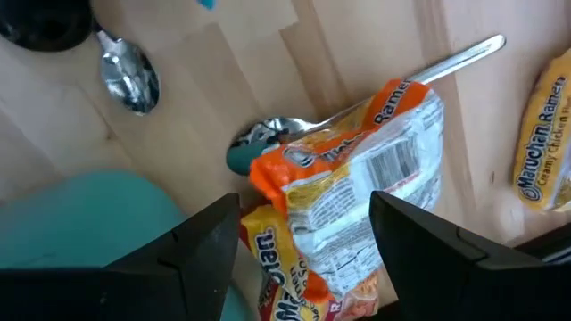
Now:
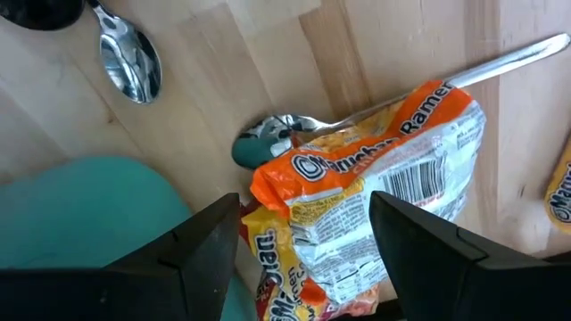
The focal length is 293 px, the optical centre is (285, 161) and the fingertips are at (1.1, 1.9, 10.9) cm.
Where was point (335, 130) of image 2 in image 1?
[318, 130]
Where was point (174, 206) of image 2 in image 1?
[170, 215]
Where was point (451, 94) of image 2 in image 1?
[411, 86]
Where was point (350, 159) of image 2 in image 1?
[334, 151]
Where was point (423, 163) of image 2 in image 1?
[397, 144]
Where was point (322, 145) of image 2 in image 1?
[308, 143]
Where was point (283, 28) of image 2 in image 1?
[266, 41]
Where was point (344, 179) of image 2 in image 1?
[332, 164]
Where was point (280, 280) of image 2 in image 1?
[283, 279]
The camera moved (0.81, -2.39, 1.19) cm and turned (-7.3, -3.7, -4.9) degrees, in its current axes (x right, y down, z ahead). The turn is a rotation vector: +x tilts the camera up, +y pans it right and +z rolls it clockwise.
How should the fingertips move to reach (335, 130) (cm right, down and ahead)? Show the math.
In image 1: (318, 130)
Lens distortion: small
Corrected for the turn = (318, 130) rotated by (7.3, 3.7, 4.9) degrees = (343, 95)
Shift in y = 95 - 130 = -35 px
Pixels from centre = 95 - 161 = -66 px
Depth = (focal length · move down - pixels from centre · move ahead) / shift = (293 · (-2.39) - (-66) · 1.19) / (-35) = (-700.27 - (-78.54)) / (-35) = -621.73 / (-35) = 17.8 cm
Right of the camera = (x - centre x) · depth / focal length = (335 - 285) · 17.8 / 293 = 3.0 cm
Down from the camera = (y - centre y) · depth / focal length = (130 - 161) · 17.8 / 293 = -1.9 cm
From the fingertips = (right, down, depth) - fingertips = (3.0, -1.9, 17.8) - (1.1, 1.9, 10.9) = (1.9, -3.8, 6.9) cm
Would closing now pinch that exact spot? no
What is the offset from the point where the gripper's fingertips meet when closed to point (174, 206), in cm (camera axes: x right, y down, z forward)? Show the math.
In image 1: (170, 215)
Lens distortion: small
Corrected for the turn = (170, 215) rotated by (7.3, 3.7, 4.9) degrees = (190, 168)
Shift in y = 168 - 206 = -38 px
Pixels from centre = 168 - 161 = 7 px
Depth = (focal length · move down - pixels from centre · move ahead) / shift = (293 · (-2.39) - 7 · 1.19) / (-38) = (-700.27 - 8.33) / (-38) = -708.6 / (-38) = 18.6 cm
Right of the camera = (x - centre x) · depth / focal length = (174 - 285) · 18.6 / 293 = -7.0 cm
Down from the camera = (y - centre y) · depth / focal length = (206 - 161) · 18.6 / 293 = 2.9 cm
From the fingertips = (right, down, depth) - fingertips = (-7.0, 2.9, 18.6) - (1.1, 1.9, 10.9) = (-8.1, 1.0, 7.7) cm
Would closing now pinch that exact spot? no
